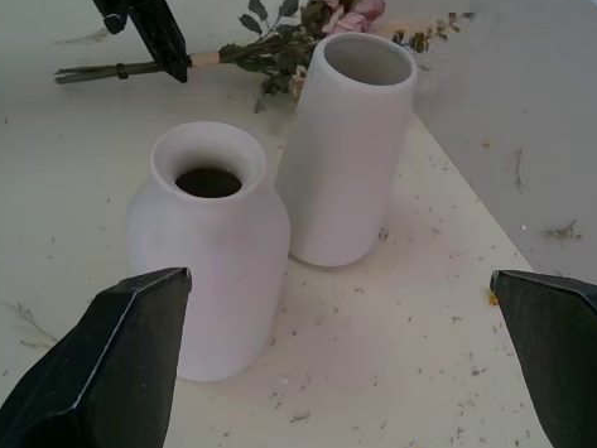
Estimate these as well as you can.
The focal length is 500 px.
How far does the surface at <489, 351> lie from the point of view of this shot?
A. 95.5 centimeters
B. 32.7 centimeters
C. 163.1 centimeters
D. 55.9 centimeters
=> B. 32.7 centimeters
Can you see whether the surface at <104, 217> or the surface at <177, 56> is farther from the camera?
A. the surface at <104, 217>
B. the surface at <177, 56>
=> B. the surface at <177, 56>
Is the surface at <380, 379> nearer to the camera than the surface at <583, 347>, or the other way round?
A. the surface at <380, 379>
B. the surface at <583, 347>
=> B. the surface at <583, 347>
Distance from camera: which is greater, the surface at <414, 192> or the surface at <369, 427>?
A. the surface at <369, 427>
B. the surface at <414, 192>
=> B. the surface at <414, 192>
